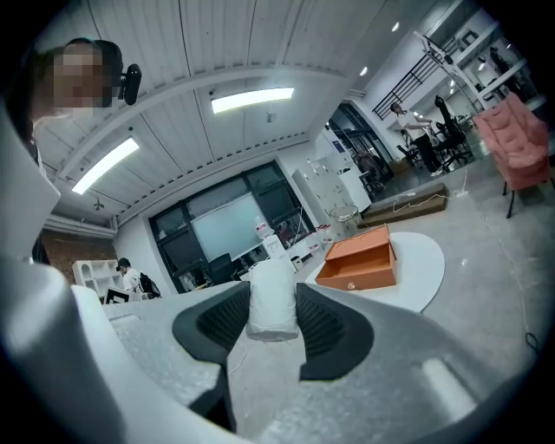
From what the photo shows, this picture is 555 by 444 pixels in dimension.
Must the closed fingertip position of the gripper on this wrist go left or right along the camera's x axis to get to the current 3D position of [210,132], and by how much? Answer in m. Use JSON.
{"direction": "left", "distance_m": 1.114}

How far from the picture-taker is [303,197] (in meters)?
3.103

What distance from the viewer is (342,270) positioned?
46.2 centimetres

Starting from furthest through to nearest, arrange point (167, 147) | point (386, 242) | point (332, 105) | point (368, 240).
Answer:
point (332, 105) → point (167, 147) → point (368, 240) → point (386, 242)

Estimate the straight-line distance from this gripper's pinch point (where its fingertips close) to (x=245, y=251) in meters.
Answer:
3.031

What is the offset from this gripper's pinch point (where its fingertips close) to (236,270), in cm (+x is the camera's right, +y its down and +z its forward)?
(-65.6, 84.1, 204.5)

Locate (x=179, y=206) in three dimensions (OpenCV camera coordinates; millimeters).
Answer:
(-2336, -297, 2837)

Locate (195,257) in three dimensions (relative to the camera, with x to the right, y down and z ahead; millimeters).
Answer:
(-1823, 907, 2707)

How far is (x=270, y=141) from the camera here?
3.115 m

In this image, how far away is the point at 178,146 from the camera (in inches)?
70.36

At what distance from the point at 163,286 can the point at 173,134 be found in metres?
2.964

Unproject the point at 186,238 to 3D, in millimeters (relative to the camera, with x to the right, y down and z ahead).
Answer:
(-2060, 474, 2744)

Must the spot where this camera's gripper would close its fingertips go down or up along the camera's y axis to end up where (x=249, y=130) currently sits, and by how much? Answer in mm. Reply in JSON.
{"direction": "up", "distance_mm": 1877}

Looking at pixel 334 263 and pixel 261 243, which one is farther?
pixel 261 243

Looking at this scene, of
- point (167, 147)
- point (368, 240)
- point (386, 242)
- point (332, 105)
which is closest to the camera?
point (386, 242)

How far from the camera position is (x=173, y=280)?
2.439 meters

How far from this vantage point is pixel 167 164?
6.454 ft

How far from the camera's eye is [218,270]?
2217mm

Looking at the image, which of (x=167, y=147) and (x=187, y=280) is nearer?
(x=167, y=147)

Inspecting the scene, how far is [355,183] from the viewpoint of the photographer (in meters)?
2.911

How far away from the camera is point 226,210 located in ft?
10.103

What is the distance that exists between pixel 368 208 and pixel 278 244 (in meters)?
2.442

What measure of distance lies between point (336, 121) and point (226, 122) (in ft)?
15.830

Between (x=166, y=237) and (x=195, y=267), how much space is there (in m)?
1.031

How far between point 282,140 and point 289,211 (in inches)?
75.52

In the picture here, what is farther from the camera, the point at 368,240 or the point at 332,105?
the point at 332,105

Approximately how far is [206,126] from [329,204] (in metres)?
2.750
